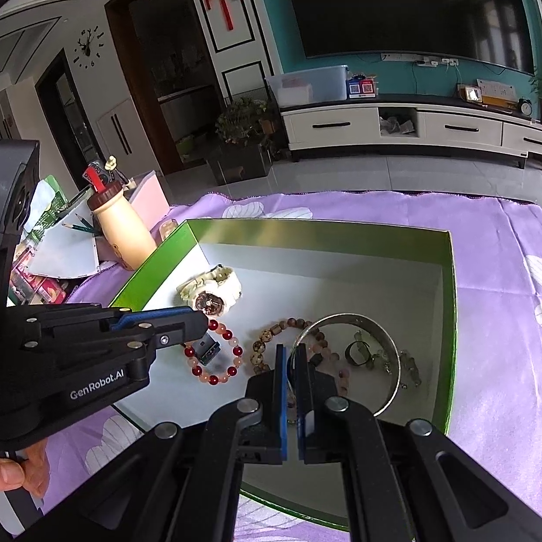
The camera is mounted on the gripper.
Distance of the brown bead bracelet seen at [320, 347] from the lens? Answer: 21.5cm
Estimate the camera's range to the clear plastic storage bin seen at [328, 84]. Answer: 126.7cm
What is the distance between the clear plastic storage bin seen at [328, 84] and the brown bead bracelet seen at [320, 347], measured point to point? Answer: 163.8cm
